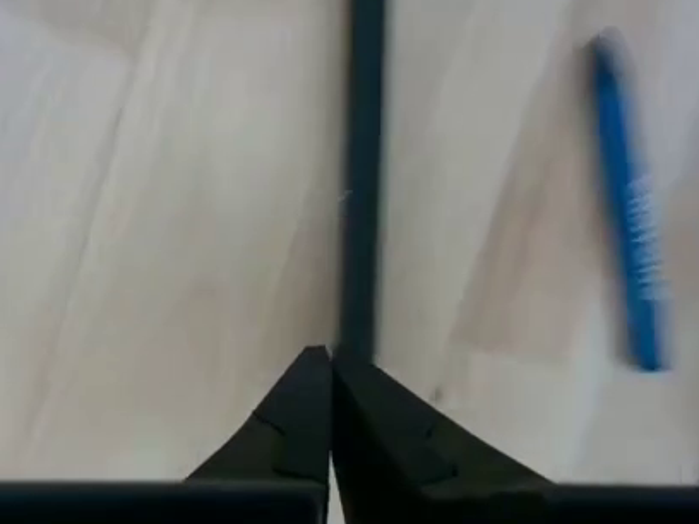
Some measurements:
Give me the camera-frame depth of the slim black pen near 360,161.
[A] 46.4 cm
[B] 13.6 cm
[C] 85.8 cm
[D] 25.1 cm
[B]
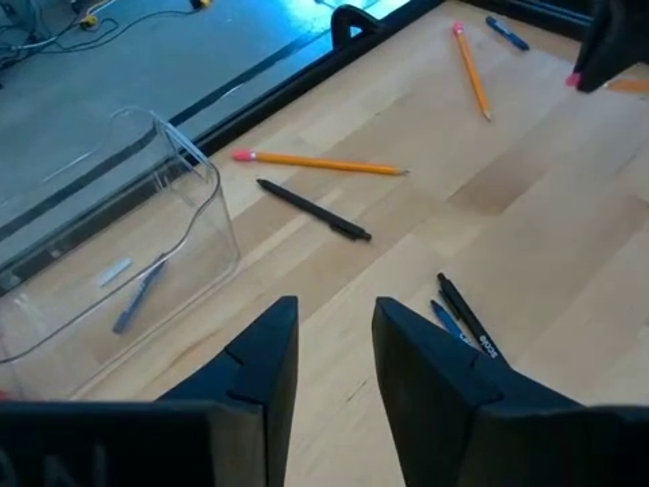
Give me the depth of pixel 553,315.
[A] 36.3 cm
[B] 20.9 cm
[A]
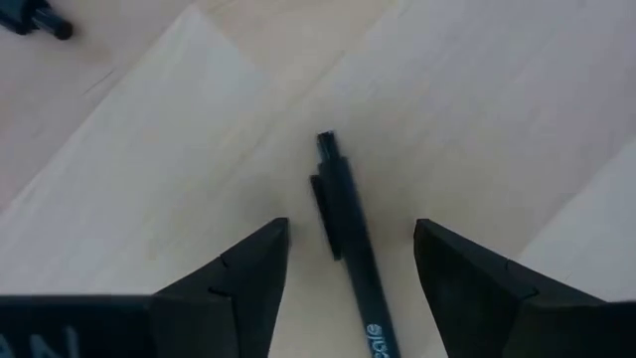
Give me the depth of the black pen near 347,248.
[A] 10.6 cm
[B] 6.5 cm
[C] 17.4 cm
[A]
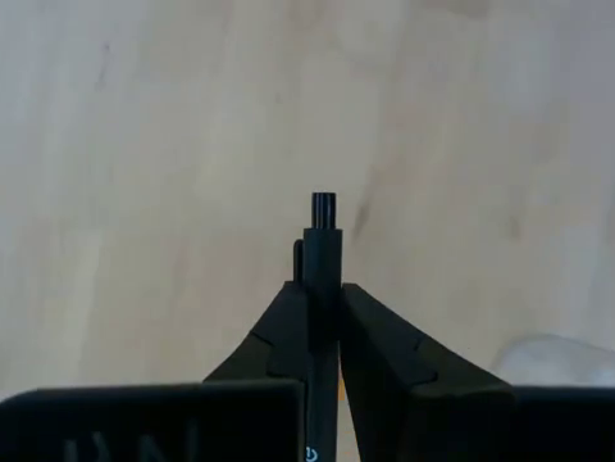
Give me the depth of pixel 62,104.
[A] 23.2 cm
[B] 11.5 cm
[A]
